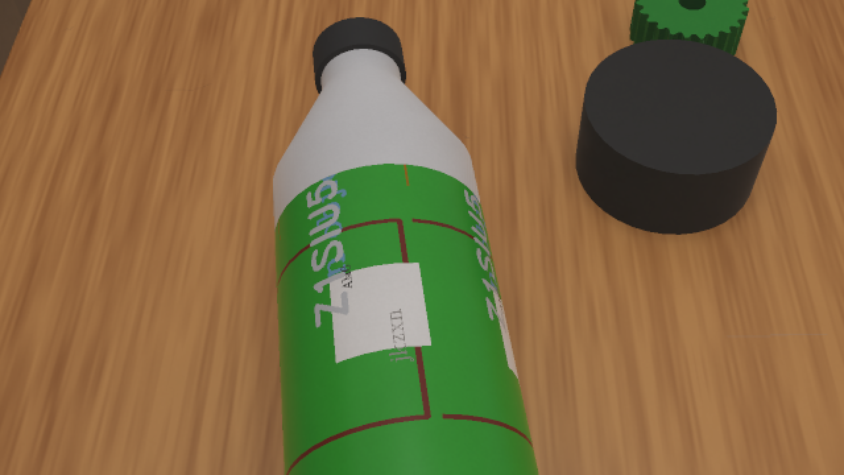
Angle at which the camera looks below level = 53°
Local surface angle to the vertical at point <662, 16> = 89°
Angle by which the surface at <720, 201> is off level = 90°
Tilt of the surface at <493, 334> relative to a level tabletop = 54°
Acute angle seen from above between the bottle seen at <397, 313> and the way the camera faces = 5°
